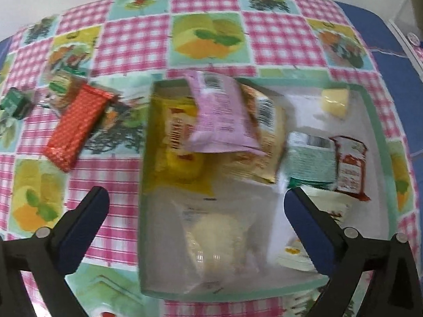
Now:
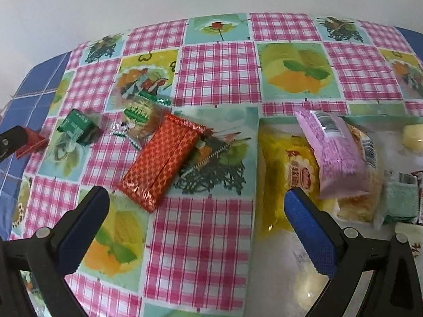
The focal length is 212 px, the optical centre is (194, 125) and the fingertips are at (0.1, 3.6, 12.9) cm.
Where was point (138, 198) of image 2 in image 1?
[57, 160]
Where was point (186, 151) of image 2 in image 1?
[95, 116]
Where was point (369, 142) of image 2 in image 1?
[266, 101]
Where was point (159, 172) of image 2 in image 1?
[72, 136]
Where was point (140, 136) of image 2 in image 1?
[62, 106]
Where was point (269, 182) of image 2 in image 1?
[157, 139]
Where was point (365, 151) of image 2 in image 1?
[258, 110]
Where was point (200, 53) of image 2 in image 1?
[119, 27]
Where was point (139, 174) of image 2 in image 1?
[58, 139]
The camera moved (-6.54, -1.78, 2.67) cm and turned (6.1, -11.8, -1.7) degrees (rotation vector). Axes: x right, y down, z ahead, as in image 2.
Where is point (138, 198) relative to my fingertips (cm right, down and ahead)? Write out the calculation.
In image 1: (57, 160)
Lens distortion: too large to triangulate
Depth: about 23.3 cm
Right of the camera: about -6.6 cm
Down from the camera: about 8.6 cm
Offset = (right, down, depth) - fingertips = (-6.6, 8.6, 23.3) - (0.1, 3.6, 12.9) = (-6.7, 5.0, 10.4) cm
Between the fingers? no
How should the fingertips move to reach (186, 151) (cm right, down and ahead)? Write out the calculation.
In image 1: (95, 116)
Lens distortion: too large to triangulate
Depth: about 25.0 cm
Right of the camera = (x - centre x) * depth / focal length = (186 - 194) * 25.0 / 212 = -0.9 cm
Down from the camera = (y - centre y) * depth / focal length = (151 - 125) * 25.0 / 212 = 3.1 cm
Offset = (right, down, depth) - fingertips = (-0.9, 3.1, 25.0) - (0.1, 3.6, 12.9) = (-1.0, -0.5, 12.1) cm
Between the fingers? no
